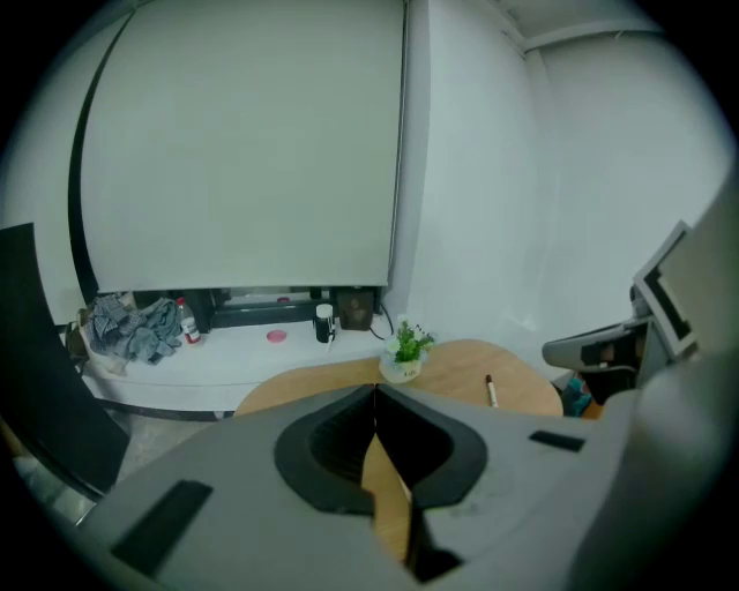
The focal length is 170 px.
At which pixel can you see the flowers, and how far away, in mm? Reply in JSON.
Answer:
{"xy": [405, 352], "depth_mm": 418}

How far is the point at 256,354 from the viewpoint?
23.50 inches

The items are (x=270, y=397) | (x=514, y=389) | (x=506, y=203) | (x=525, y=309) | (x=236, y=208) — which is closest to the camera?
(x=270, y=397)

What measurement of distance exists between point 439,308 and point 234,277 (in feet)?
2.90

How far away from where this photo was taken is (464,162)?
548 millimetres

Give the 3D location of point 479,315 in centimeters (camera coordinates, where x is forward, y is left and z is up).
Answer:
(93.9, -65.4, -11.6)

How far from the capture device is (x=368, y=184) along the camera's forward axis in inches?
23.70

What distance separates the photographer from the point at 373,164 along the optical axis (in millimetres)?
579

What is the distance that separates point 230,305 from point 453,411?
1126mm

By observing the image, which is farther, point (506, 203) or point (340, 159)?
point (506, 203)

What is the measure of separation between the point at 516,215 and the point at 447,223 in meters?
0.57

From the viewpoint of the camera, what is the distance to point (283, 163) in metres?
0.49

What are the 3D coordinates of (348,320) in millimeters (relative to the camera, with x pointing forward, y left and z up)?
(816, 106, -114)

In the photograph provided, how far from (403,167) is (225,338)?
1068mm

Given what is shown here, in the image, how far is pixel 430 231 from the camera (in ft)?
2.00

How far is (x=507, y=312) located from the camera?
1.09m

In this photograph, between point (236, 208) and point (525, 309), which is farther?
point (525, 309)

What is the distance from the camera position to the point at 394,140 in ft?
1.84
